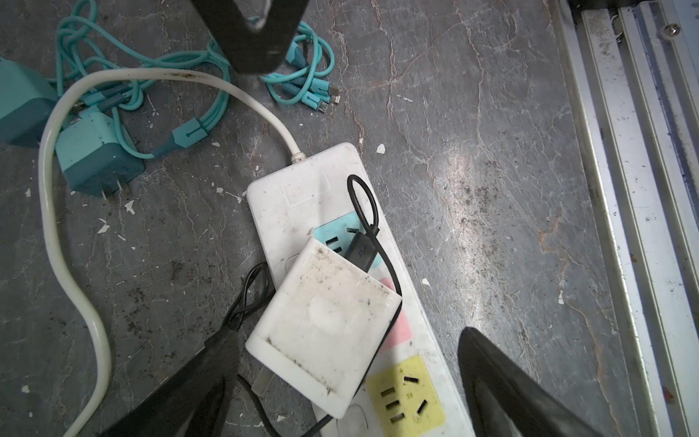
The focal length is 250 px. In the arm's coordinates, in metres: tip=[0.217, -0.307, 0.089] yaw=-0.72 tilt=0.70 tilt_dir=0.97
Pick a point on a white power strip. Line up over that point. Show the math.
White power strip: at (302, 189)
Spot straight below the gripper: (351, 335)
Gap right in the image ≈ -0.033 m
Gap up in the image ≈ 0.074 m
Image right, in the arm's axes = (cos(yaw), sin(yaw)) = (cos(-0.72), sin(-0.72)) = (0.752, -0.659)
Image up, in the arm's axes = (-sin(yaw), cos(yaw)) = (0.659, 0.752)
Move = gap right · image right + gap up · image up = -0.033 · (0.752, -0.659) + 0.074 · (0.659, 0.752) = (0.024, 0.077) m
Target = tip + move = (0.217, -0.307) + (0.024, 0.077) = (0.241, -0.230) m
Length of the move = √(0.024² + 0.077²) = 0.081 m
Lined up already (within 0.02 m)? 0.081 ≥ 0.02, so no
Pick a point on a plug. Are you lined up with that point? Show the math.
Plug: at (325, 321)
Spot straight below the gripper: (351, 335)
Gap right in the image ≈ -0.012 m
Gap up in the image ≈ 0.006 m
Image right, in the arm's axes = (cos(yaw), sin(yaw)) = (cos(-0.72), sin(-0.72)) = (0.752, -0.659)
Image up, in the arm's axes = (-sin(yaw), cos(yaw)) = (0.659, 0.752)
Move = gap right · image right + gap up · image up = -0.012 · (0.752, -0.659) + 0.006 · (0.659, 0.752) = (-0.005, 0.012) m
Target = tip + move = (0.217, -0.307) + (-0.005, 0.012) = (0.212, -0.295) m
Length of the move = √((-0.005)² + 0.012²) = 0.013 m
Lined up (within 0.02 m)? 0.013 < 0.02, so yes
